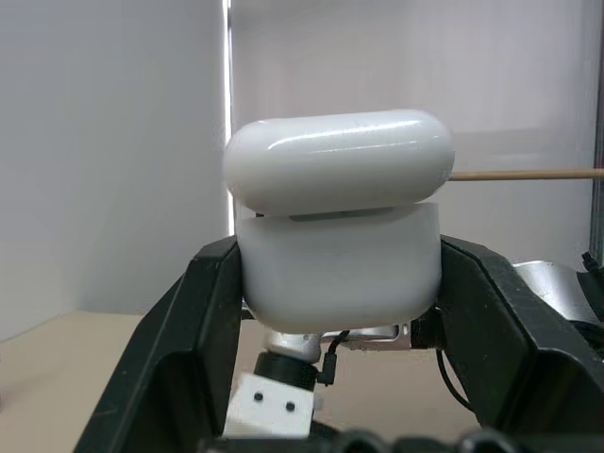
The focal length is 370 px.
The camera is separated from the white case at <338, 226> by 86mm.
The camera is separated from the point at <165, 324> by 64mm.
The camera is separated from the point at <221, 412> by 71mm.
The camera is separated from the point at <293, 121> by 80mm.
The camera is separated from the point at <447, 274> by 90mm.
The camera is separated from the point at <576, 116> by 874mm.
